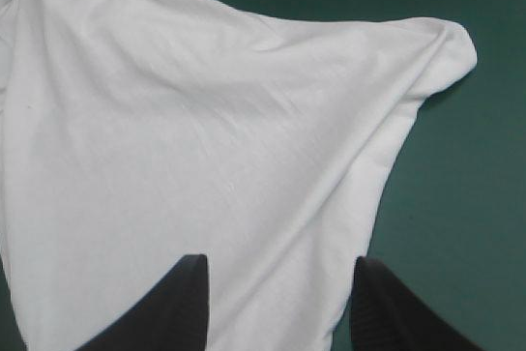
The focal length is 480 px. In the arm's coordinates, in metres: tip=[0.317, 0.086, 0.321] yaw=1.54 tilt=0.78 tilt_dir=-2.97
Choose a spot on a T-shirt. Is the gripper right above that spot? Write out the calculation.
T-shirt: at (178, 147)
Spot straight below the gripper: (339, 340)
Error right in the picture ≈ -0.132 m
Error up in the picture ≈ 0.156 m
Picture right, in the arm's axes = (cos(yaw), sin(yaw)) = (cos(1.54), sin(1.54)) = (0.031, 1.000)
Picture up, in the arm's axes = (-sin(yaw), cos(yaw)) = (-1.000, 0.031)
Move = error right * picture right + error up * picture up = -0.132 * (0.031, 1.000) + 0.156 * (-1.000, 0.031) = (-0.160, -0.127) m
Goal = tip + move = (0.317, 0.086) + (-0.160, -0.127) = (0.157, -0.041) m
Length of the move = sqrt((-0.160)^2 + (-0.127)^2) = 0.204 m
Lined up (within 0.02 m)? 0.204 >= 0.02, so no
